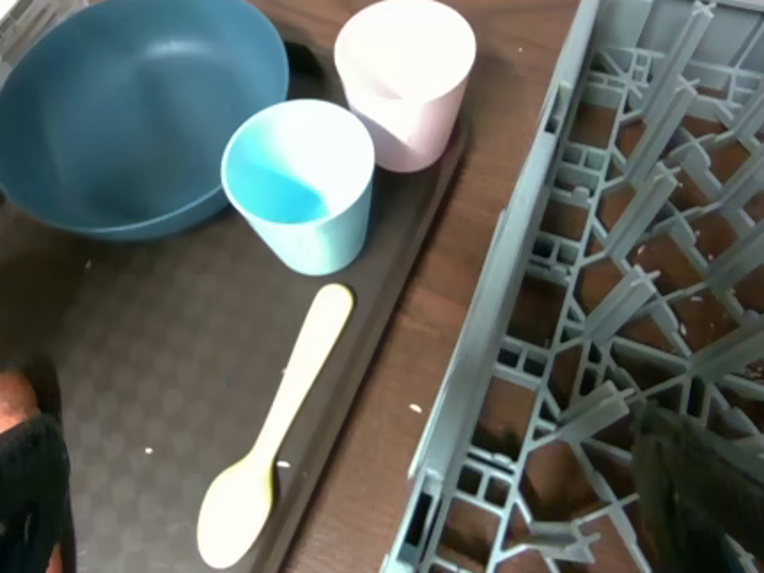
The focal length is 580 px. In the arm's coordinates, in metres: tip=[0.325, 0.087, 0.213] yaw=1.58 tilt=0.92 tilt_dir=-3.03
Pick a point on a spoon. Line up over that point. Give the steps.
Spoon: at (240, 494)
Where the gripper would land: (394, 525)
Error right in the image: about -0.078 m
Error up in the image: about 0.014 m
Image right, in the arm's axes = (cos(yaw), sin(yaw)) = (cos(1.58), sin(1.58)) = (-0.009, 1.000)
Image up, in the arm's axes = (-sin(yaw), cos(yaw)) = (-1.000, -0.009)
Move = error right * image right + error up * image up = -0.078 * (-0.009, 1.000) + 0.014 * (-1.000, -0.009) = (-0.013, -0.078) m
Goal = tip + move = (0.325, 0.087) + (-0.013, -0.078) = (0.312, 0.009) m
Length of the move = sqrt((-0.013)^2 + (-0.078)^2) = 0.079 m
Lined up to begin with (within 0.02 m)? 0.079 >= 0.02, so no
